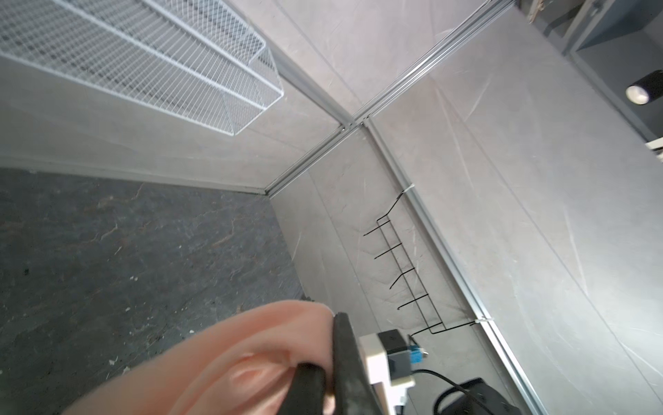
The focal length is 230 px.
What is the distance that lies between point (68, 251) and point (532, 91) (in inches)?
40.88

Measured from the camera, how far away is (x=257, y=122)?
60.7 cm

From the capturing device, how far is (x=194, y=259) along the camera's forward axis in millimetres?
554

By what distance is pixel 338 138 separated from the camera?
82.2cm

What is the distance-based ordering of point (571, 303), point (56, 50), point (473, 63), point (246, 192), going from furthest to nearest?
point (246, 192) → point (473, 63) → point (571, 303) → point (56, 50)

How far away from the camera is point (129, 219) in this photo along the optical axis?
486 mm

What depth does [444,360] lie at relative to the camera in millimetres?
651

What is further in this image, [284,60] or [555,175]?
[555,175]

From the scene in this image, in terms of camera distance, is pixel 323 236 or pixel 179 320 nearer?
pixel 179 320

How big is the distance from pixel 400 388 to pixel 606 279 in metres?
0.61

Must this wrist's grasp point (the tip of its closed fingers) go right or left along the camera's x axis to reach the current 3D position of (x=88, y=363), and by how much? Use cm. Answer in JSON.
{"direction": "left", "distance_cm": 36.5}

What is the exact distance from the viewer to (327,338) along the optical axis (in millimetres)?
78

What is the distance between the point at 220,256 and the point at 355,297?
0.45 meters

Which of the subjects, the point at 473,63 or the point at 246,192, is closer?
the point at 473,63

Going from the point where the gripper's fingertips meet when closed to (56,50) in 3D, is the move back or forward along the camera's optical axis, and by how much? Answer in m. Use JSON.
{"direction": "forward", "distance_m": 0.148}

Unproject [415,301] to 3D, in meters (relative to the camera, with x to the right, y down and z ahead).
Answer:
(0.254, 0.291, 0.693)

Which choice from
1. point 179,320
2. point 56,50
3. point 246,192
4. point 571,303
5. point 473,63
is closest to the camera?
point 56,50

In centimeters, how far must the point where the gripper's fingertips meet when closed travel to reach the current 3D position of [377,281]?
70.7

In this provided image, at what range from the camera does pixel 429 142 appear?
2.302 ft

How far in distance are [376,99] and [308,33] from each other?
1.160 feet

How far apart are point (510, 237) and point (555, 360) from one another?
0.899 ft

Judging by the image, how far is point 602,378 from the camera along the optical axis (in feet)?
1.67

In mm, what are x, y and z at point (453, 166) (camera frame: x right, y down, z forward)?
(352, -85, 668)

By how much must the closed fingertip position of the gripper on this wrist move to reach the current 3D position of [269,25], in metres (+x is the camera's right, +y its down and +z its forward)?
(-0.109, -0.338, 0.319)

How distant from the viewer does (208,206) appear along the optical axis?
66.2 cm

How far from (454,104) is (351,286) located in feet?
2.04

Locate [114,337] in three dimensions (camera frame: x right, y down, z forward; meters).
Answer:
(-0.360, 0.217, 0.384)
